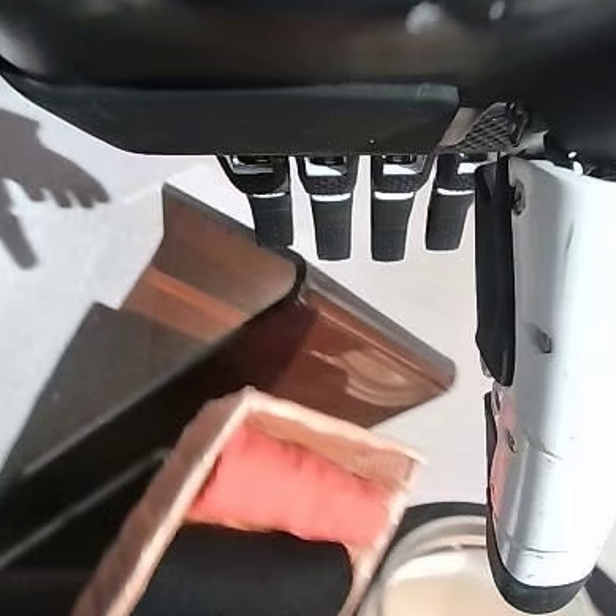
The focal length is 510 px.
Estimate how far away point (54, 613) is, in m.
0.51
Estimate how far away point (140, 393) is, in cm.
62.4
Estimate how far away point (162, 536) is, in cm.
32.2
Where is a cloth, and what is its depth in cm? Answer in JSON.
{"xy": [266, 482], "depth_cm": 38.8}
